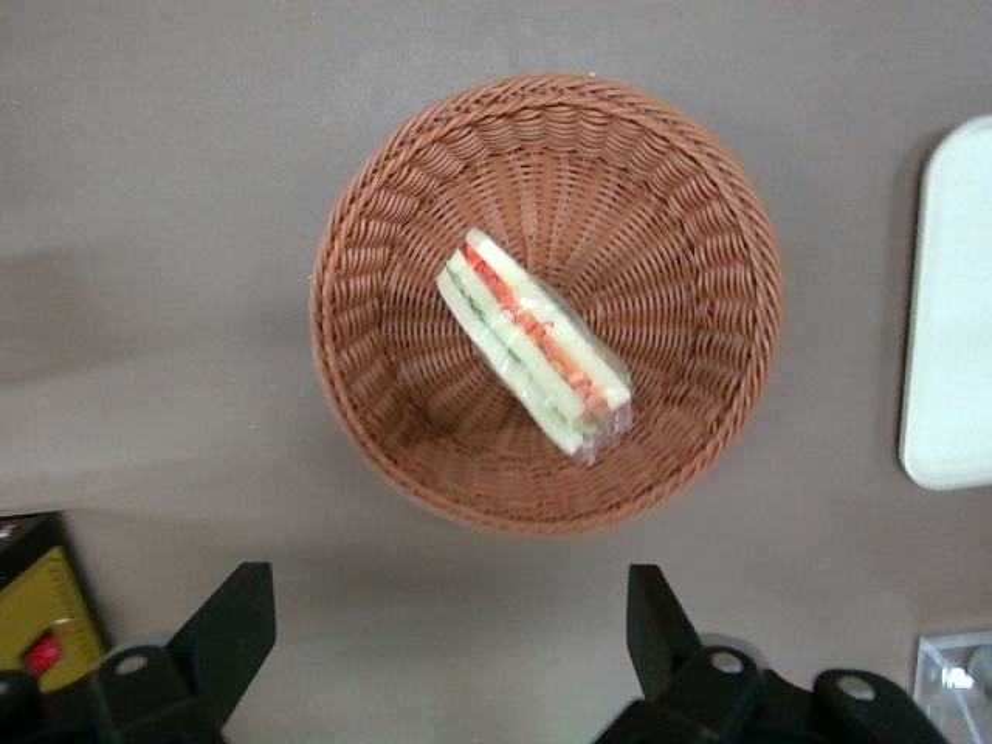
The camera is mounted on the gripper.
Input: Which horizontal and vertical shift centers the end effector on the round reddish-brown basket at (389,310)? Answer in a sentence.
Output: Shift it 6.2 centimetres left and 5.8 centimetres up.
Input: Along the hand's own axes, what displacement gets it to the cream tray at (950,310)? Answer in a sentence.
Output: It's 33.6 centimetres right, 5.7 centimetres up and 27.5 centimetres forward.
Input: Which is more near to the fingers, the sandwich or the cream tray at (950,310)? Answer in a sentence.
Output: Closer one's the sandwich.
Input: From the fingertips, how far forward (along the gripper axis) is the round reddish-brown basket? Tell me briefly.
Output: 26.0 centimetres or so.
